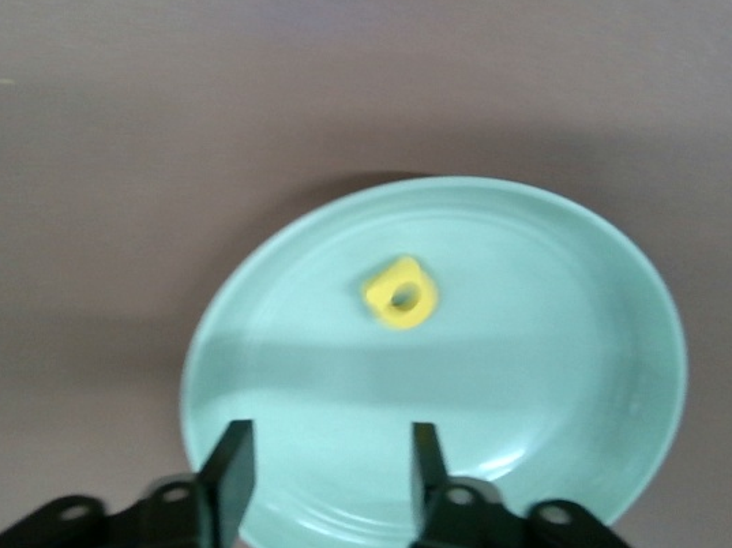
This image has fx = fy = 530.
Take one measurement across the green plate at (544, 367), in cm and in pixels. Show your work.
True size ≈ 19.4 cm
Edge pixels: (184, 439), (672, 304)
Size in the image = sqrt((672 - 184)^2 + (439 - 304)^2) = 506 px
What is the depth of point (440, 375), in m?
0.227
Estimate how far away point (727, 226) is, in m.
0.216
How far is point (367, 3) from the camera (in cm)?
17.8
